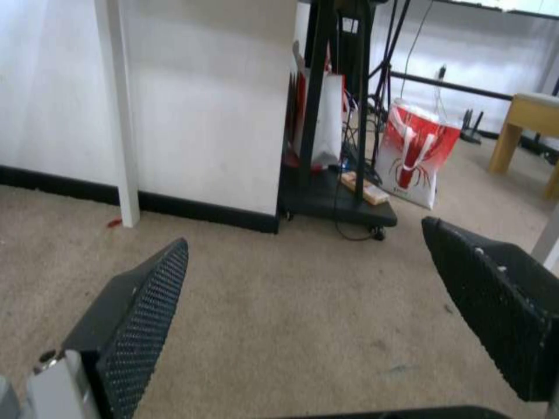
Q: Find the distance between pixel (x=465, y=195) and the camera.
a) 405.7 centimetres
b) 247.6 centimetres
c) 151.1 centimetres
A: c)
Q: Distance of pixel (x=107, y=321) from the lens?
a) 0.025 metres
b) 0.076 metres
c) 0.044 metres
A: b)
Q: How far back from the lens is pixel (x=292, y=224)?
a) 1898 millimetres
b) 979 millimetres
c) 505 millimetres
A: b)
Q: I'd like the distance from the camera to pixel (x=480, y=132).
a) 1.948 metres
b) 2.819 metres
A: b)
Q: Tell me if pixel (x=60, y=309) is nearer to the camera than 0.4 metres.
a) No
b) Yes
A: a)
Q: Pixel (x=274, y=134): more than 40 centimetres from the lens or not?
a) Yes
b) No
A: a)
